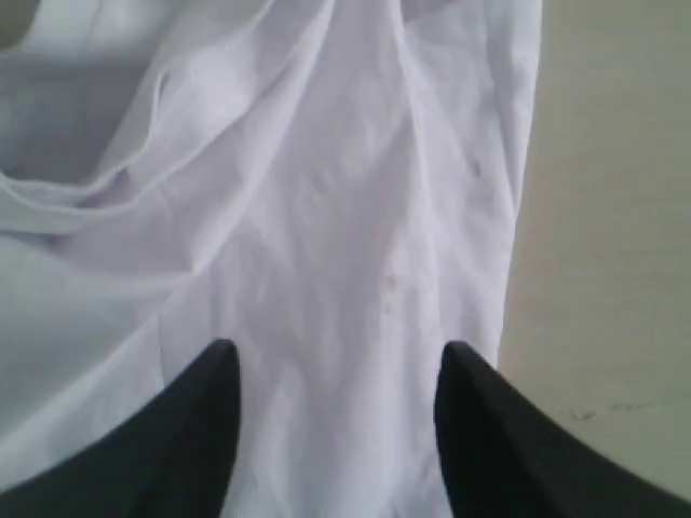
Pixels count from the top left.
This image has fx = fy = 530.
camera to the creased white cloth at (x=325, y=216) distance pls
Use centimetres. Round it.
19 centimetres or so.

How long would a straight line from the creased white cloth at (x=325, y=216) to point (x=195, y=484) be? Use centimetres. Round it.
About 12 centimetres, straight-line.

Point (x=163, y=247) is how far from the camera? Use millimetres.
Point (x=163, y=247) sits about 206 millimetres away.

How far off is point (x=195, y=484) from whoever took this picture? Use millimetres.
85 millimetres from the camera.

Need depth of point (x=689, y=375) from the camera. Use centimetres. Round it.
Close to 18 centimetres.

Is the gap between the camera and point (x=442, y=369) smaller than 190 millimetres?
Yes.

